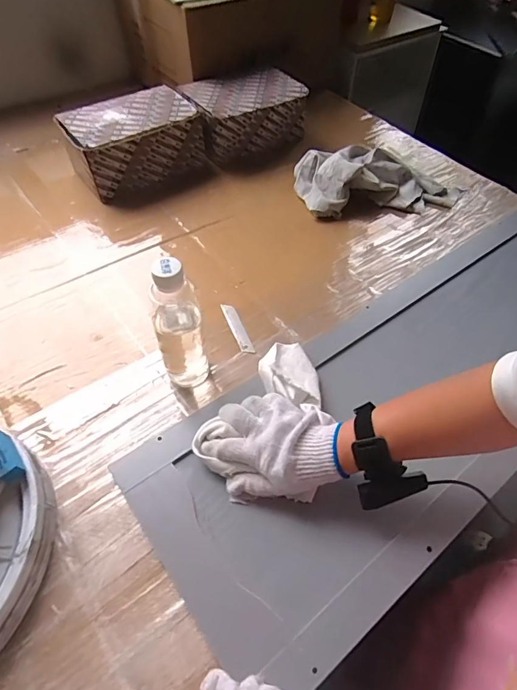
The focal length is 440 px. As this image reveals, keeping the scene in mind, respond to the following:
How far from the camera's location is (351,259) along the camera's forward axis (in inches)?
30.09

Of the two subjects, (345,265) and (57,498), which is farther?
(345,265)

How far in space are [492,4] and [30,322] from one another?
6.128 ft

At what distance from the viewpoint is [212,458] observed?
0.504m

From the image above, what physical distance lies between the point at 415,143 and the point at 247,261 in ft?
1.878

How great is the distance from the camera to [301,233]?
806 mm

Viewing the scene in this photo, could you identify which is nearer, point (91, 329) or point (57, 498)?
point (57, 498)

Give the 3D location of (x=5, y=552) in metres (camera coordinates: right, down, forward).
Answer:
(-0.247, 0.204, 0.464)

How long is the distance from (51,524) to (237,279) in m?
0.423

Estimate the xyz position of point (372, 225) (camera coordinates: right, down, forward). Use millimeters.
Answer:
(221, -231, 829)

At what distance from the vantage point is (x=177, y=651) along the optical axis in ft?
1.395

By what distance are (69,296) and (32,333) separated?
79 mm

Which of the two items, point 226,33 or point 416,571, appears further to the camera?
point 226,33

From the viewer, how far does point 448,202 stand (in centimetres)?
86.0

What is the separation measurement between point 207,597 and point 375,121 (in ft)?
3.528

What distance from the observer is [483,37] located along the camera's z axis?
1.330 metres

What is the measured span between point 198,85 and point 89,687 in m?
0.996

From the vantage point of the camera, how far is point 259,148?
97.6 centimetres

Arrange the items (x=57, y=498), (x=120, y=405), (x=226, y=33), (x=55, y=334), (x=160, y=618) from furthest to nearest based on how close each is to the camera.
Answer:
1. (x=226, y=33)
2. (x=55, y=334)
3. (x=120, y=405)
4. (x=57, y=498)
5. (x=160, y=618)

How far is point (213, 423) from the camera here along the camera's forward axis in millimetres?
530

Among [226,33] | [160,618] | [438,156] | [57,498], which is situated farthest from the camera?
[226,33]

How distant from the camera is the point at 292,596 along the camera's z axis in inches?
17.41

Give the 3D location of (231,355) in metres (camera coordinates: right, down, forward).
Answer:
(-0.036, 0.013, 0.637)
